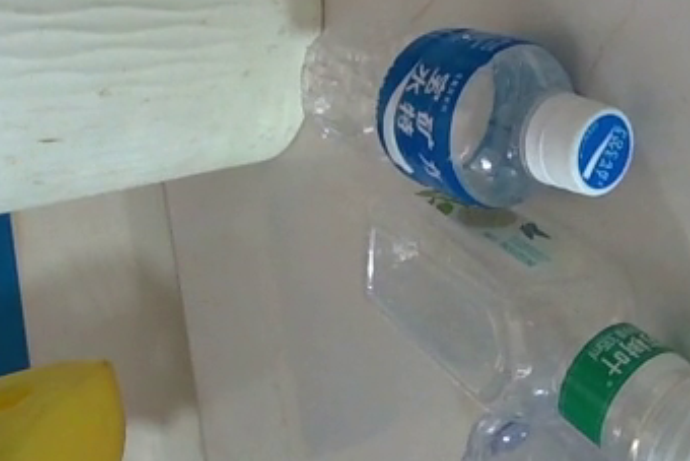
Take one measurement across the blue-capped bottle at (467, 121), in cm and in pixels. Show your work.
True size ~ 6.4 cm
Edges: (467, 29), (467, 204)
Size in the image = 204 - 29 = 175 px
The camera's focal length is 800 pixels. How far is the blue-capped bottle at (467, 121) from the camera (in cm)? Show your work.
Depth = focal length * true size / size in the image = 800 * 6.4 / 175 = 29.3 cm
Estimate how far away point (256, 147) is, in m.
0.496
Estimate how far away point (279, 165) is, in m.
0.538
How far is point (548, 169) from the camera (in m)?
0.257
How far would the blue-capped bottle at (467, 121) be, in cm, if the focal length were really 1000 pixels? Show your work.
Depth = focal length * true size / size in the image = 1000 * 6.4 / 175 = 36.6 cm
